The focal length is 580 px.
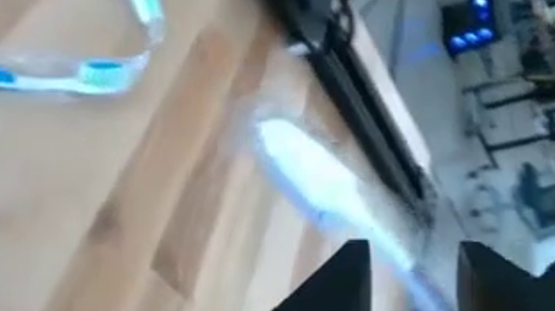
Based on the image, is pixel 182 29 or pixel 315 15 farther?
pixel 315 15

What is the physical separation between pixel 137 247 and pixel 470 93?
5.43 m

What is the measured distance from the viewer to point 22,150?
0.941 ft

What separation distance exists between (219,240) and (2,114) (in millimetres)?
161

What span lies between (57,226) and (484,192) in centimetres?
513.4

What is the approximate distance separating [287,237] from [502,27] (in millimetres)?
5033

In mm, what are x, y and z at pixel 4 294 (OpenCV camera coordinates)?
(-116, 60, 264)

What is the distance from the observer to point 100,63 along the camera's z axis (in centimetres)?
32.9

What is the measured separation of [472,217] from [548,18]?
2.10 meters

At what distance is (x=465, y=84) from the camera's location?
17.446 ft

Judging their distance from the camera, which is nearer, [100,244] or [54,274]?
[54,274]

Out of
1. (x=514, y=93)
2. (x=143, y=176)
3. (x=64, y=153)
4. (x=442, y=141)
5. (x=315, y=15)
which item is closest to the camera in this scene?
(x=64, y=153)

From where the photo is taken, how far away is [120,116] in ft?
1.13

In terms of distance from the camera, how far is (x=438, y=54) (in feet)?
15.53

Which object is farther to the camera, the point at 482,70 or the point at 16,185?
the point at 482,70

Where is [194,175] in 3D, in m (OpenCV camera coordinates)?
(-0.052, 0.013, 0.388)

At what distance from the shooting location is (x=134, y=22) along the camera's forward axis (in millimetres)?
370

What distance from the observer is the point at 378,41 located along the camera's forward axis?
3.53 meters

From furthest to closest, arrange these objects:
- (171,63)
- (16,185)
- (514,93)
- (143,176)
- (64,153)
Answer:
(514,93)
(171,63)
(143,176)
(64,153)
(16,185)

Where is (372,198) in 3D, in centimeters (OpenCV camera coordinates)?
(10.7, 4.8, 63.6)

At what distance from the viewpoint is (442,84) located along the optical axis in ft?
15.23

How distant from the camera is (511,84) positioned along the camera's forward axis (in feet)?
17.74

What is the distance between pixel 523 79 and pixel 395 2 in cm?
201.0
